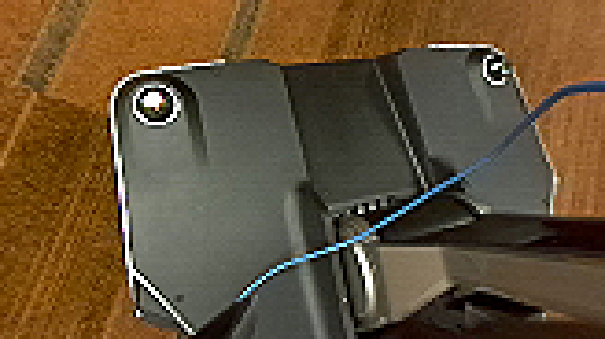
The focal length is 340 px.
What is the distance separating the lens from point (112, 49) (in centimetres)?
67.4

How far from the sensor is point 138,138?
15.77 inches

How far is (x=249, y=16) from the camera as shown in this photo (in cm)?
76.5

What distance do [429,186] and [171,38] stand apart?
0.596 metres

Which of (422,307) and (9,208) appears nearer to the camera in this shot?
(422,307)

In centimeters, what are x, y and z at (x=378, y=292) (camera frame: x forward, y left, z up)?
(35.7, -8.1, -13.2)

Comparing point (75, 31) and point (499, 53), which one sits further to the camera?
point (75, 31)

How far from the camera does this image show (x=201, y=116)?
423mm

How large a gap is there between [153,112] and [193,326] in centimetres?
25.5

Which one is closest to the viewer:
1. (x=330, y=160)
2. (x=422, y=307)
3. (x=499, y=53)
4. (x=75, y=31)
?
(x=422, y=307)

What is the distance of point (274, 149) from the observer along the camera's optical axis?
0.439m

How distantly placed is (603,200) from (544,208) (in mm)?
673

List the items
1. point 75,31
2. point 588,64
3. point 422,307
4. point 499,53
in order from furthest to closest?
1. point 588,64
2. point 75,31
3. point 499,53
4. point 422,307

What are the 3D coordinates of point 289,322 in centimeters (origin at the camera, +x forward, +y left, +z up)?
(36.7, 1.4, -16.8)

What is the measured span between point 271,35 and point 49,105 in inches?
18.50

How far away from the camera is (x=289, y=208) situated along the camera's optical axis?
42.0cm

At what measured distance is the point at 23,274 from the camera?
0.591m

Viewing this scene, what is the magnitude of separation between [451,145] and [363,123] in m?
0.142

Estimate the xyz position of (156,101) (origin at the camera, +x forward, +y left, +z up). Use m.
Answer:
(0.411, 0.179, 0.084)

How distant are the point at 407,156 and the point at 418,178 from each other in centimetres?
3.8

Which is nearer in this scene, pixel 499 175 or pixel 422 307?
pixel 422 307

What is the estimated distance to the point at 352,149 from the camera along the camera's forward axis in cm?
50.4

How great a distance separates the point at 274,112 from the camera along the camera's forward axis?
1.466ft
